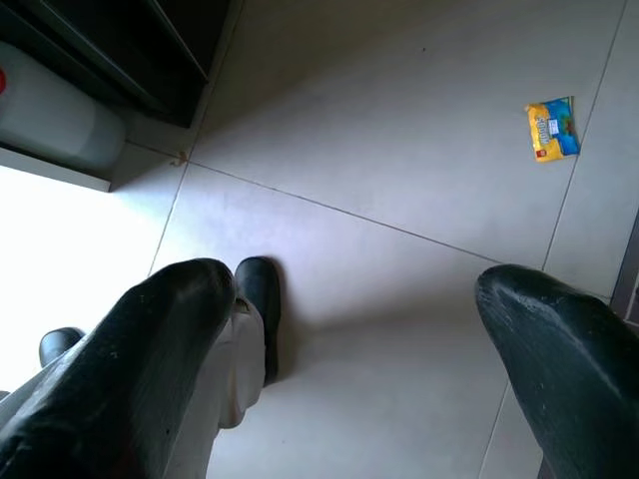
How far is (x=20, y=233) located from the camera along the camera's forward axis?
63.8 cm

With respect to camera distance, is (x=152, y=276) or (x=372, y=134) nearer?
(x=152, y=276)

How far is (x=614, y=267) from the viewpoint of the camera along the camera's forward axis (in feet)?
2.029

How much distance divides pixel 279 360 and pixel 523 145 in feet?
1.667

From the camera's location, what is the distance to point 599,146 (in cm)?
62.8

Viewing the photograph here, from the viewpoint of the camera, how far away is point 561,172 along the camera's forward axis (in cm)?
62.3

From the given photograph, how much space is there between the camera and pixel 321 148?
2.063 ft

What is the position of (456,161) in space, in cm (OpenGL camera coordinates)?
(21.4, 11.4, -62.0)

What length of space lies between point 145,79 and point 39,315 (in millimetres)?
415

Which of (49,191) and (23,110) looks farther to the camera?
(49,191)

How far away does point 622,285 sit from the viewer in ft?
2.013

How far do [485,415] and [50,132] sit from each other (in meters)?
0.715

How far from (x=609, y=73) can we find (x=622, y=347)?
753 mm

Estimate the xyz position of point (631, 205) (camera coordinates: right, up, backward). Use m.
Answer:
(0.490, 0.047, -0.627)

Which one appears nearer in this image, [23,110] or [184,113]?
[23,110]

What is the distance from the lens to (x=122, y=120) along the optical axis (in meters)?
0.632

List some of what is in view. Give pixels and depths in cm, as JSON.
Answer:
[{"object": "jug", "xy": [49, 121], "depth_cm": 47.1}]

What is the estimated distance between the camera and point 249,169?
63.4cm
